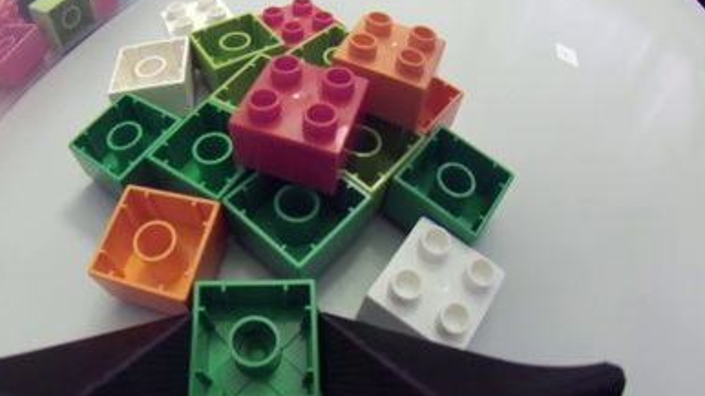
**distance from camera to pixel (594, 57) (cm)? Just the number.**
23.1

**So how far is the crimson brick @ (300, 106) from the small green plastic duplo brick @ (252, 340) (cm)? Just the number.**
6.5

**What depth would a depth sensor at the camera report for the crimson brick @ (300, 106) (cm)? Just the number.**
11.1

